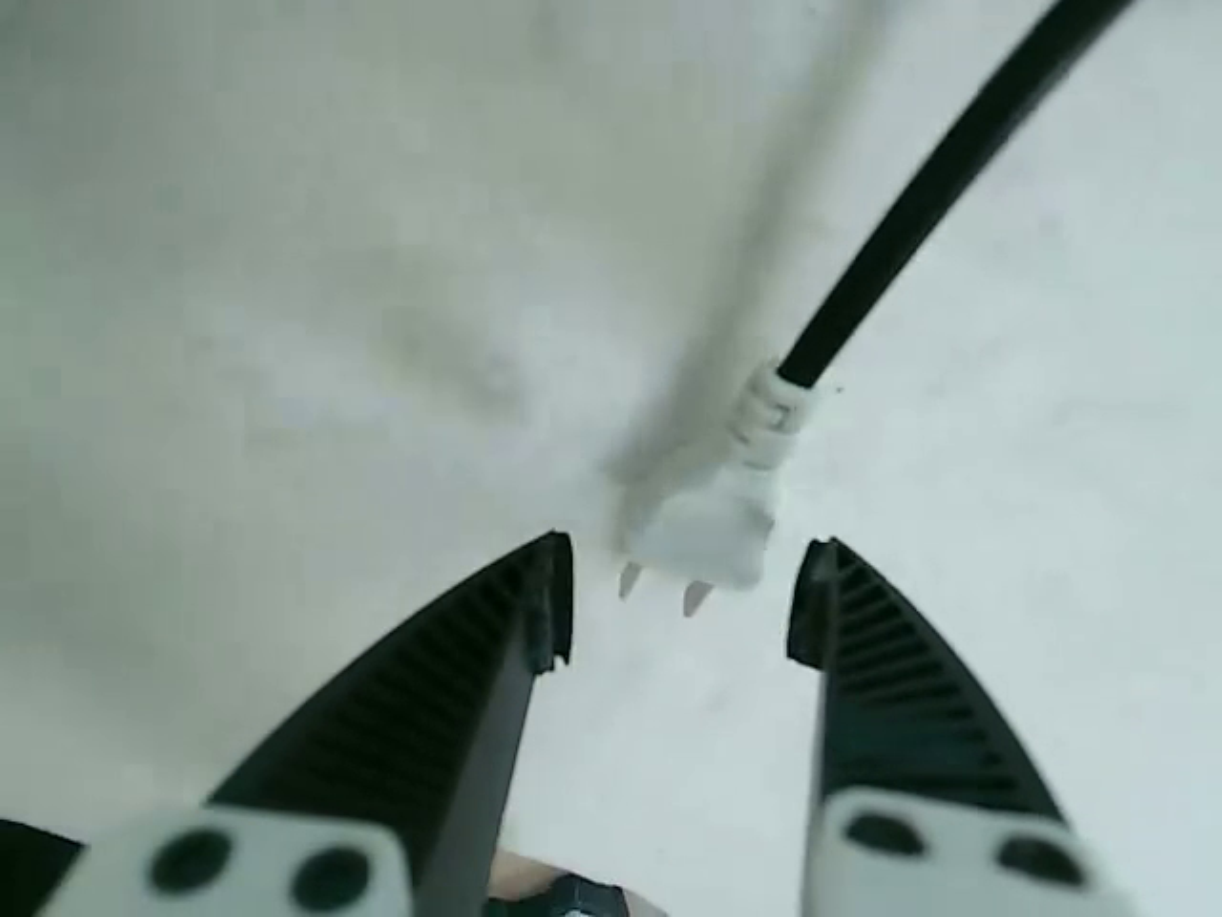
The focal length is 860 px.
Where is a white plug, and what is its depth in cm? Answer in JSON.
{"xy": [701, 514], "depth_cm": 12.9}
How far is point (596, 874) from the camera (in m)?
0.212
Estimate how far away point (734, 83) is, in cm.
10.0
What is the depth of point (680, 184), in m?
0.107
